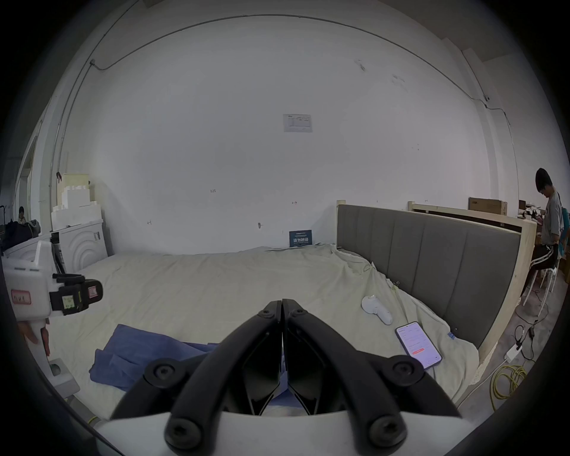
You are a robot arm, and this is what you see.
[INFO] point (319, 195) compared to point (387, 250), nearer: point (387, 250)
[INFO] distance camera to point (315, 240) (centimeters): 131.9
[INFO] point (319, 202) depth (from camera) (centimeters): 127.6
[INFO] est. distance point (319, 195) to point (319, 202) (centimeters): 5.7
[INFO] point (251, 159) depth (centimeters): 117.0
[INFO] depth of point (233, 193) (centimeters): 119.7
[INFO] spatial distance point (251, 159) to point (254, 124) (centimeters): 29.1
